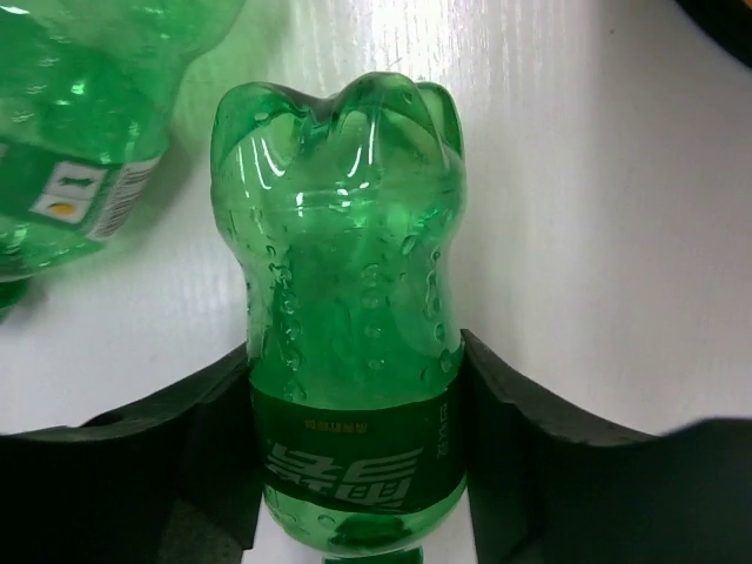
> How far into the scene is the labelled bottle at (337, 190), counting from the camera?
93 mm.
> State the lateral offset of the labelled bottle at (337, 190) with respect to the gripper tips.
Left by 4 mm.
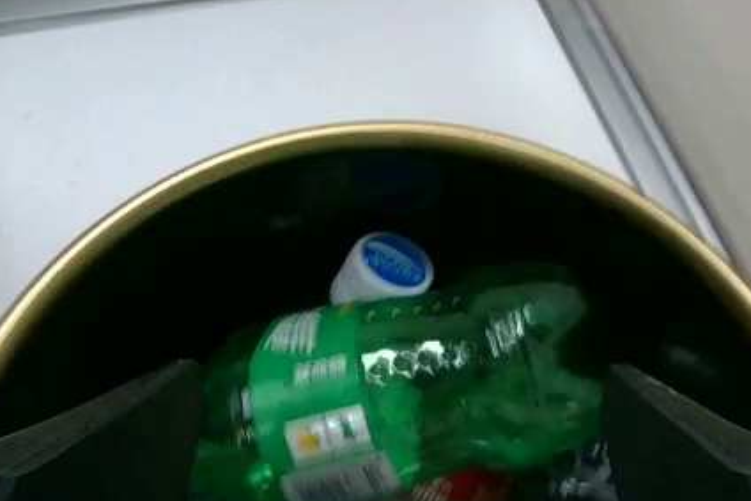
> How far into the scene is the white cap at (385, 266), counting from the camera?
237 mm.
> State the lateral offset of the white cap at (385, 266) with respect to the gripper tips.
Left by 9 mm.
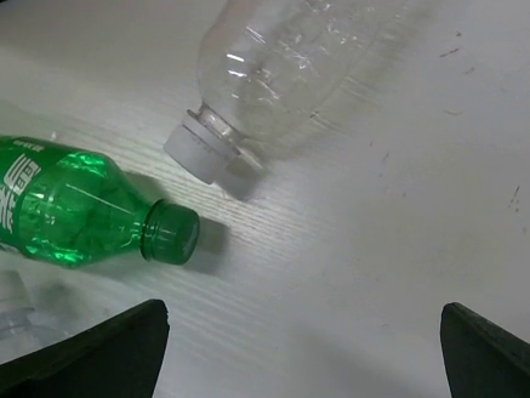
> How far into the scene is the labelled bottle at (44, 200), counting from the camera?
217 mm.
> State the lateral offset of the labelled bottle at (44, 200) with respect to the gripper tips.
Left by 122 mm.
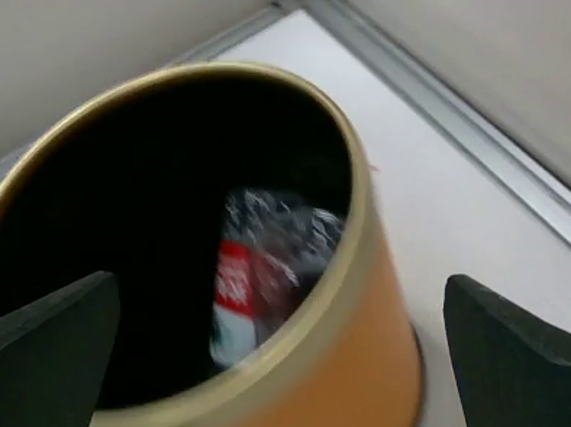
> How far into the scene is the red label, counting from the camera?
401 mm.
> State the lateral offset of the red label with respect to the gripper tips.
Left by 44 mm.
